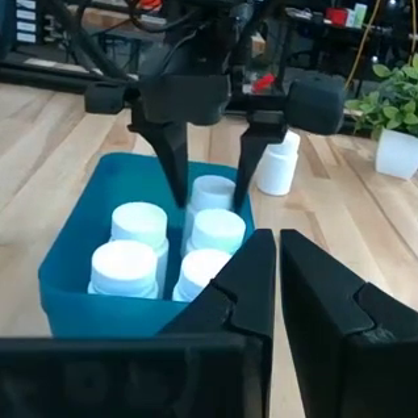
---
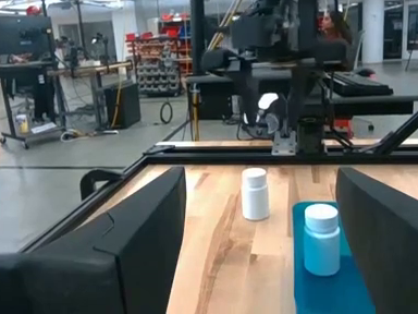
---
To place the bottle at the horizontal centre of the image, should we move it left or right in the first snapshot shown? right
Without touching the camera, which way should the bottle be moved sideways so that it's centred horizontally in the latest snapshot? left
